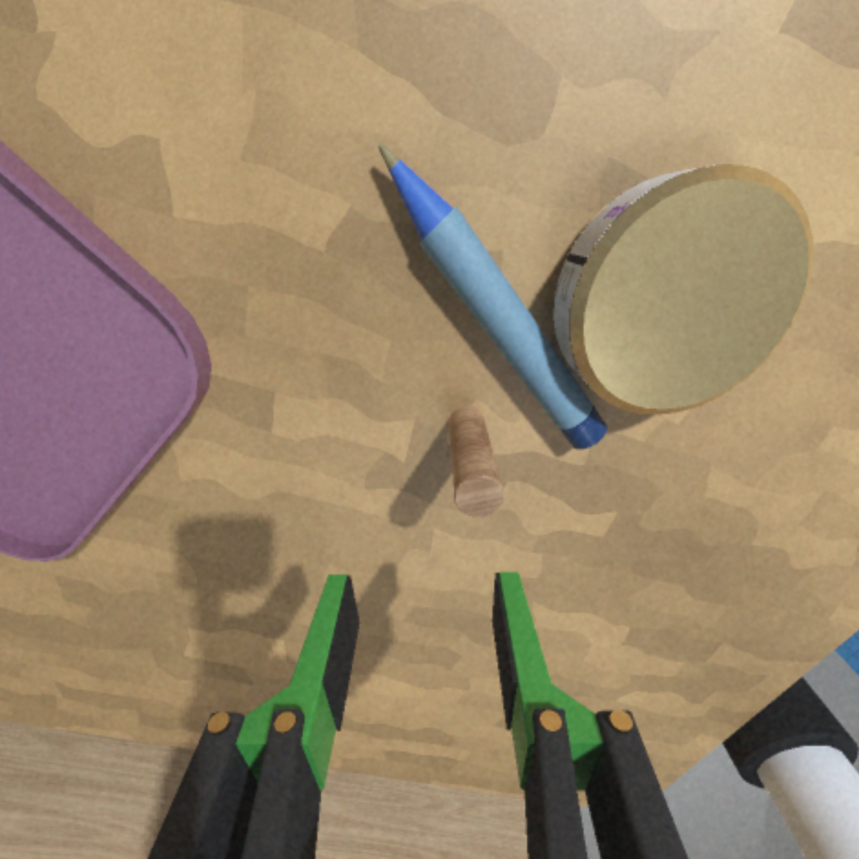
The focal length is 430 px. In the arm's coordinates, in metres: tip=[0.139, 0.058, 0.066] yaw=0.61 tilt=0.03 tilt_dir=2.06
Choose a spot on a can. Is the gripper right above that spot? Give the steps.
Can: at (683, 287)
Where the gripper would land: (427, 455)
Offset right in the picture ≈ 0.094 m
Offset up in the picture ≈ 0.082 m
Picture right, in the arm's axes = (cos(yaw), sin(yaw)) = (cos(0.61), sin(0.61)) = (0.820, 0.573)
Picture up, in the arm's axes = (-sin(yaw), cos(yaw)) = (-0.573, 0.820)
Move = offset right * picture right + offset up * picture up = 0.094 * (0.820, 0.573) + 0.082 * (-0.573, 0.820) = (0.030, 0.121) m
Goal = tip + move = (0.139, 0.058) + (0.030, 0.121) = (0.169, 0.179) m
Distance to move = sqrt(0.030^2 + 0.121^2) = 0.125 m
Lined up (within 0.02 m)? 0.125 >= 0.02, so no
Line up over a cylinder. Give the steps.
Cylinder: at (473, 464)
Where the gripper would land: (427, 455)
Offset right in the picture ≈ 0.019 m
Offset up in the picture ≈ 0.027 m, ignoring height (the point only appears below the landing spot because of the viewpoint)
Picture right, in the arm's axes = (cos(yaw), sin(yaw)) = (cos(0.61), sin(0.61)) = (0.820, 0.573)
Picture up, in the arm's axes = (-sin(yaw), cos(yaw)) = (-0.573, 0.820)
Move = offset right * picture right + offset up * picture up = 0.019 * (0.820, 0.573) + 0.027 * (-0.573, 0.820) = (0.000, 0.033) m
Goal = tip + move = (0.139, 0.058) + (0.000, 0.033) = (0.139, 0.091) m
Distance to move = sqrt(0.000^2 + 0.033^2) = 0.033 m
Lined up before the move (within 0.02 m)? 0.033 >= 0.02, so no
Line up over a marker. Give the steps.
Marker: at (496, 305)
Where the gripper would land: (427, 455)
Offset right in the picture ≈ 0.030 m
Offset up in the picture ≈ 0.076 m
Picture right, in the arm's axes = (cos(yaw), sin(yaw)) = (cos(0.61), sin(0.61)) = (0.820, 0.573)
Picture up, in the arm's axes = (-sin(yaw), cos(yaw)) = (-0.573, 0.820)
Move = offset right * picture right + offset up * picture up = 0.030 * (0.820, 0.573) + 0.076 * (-0.573, 0.820) = (-0.019, 0.080) m
Goal = tip + move = (0.139, 0.058) + (-0.019, 0.080) = (0.120, 0.138) m
Distance to move = sqrt((-0.019)^2 + 0.080^2) = 0.082 m
Lined up before the move (within 0.02 m)? 0.082 >= 0.02, so no
